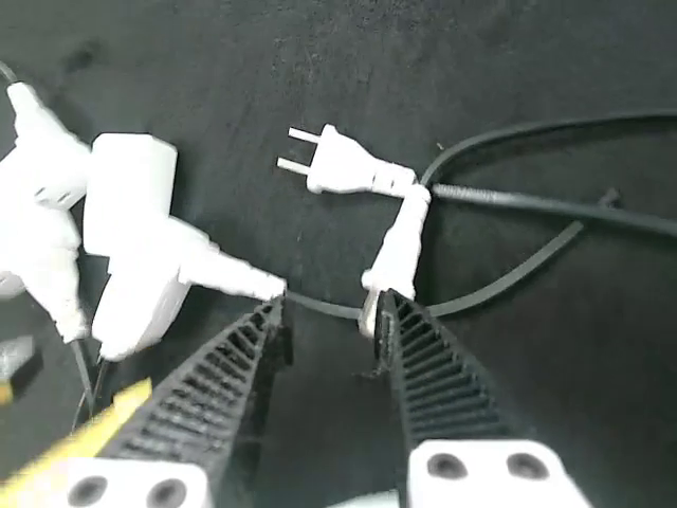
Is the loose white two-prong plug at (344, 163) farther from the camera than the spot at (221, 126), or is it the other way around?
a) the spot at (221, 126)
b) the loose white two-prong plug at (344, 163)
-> a
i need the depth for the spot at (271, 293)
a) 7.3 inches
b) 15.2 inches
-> a
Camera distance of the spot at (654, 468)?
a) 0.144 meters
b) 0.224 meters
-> a
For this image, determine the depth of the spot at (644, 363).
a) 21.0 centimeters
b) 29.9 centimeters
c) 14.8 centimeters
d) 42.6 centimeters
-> c
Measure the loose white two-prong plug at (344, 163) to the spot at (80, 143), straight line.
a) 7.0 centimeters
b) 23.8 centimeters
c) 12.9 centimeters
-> c
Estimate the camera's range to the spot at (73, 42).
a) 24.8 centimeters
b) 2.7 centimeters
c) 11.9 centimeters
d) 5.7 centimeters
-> a
